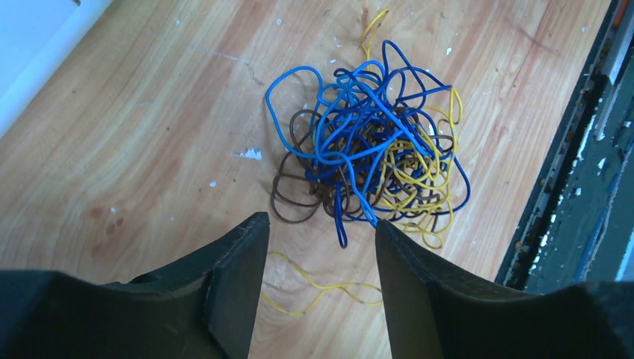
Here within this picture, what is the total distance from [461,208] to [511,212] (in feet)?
0.204

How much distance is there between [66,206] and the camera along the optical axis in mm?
158

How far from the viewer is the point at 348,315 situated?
0.220 metres

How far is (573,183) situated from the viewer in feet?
0.998

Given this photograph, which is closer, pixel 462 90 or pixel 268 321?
pixel 268 321

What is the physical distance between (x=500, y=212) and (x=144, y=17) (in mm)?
286

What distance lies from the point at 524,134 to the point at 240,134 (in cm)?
23.8

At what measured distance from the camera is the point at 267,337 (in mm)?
200

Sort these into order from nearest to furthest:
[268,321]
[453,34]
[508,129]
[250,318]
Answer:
[250,318]
[268,321]
[453,34]
[508,129]

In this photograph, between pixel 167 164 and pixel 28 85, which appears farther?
pixel 167 164

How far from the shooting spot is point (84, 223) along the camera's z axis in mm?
162

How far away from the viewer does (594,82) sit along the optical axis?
0.312 metres

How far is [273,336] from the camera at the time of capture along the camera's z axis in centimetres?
20.1

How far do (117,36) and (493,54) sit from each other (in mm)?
262

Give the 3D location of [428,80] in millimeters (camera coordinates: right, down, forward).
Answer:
(77, -75, 235)

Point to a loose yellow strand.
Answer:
[321, 287]

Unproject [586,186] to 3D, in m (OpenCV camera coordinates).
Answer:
(0.258, 0.004, 0.311)

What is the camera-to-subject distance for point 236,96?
186 millimetres
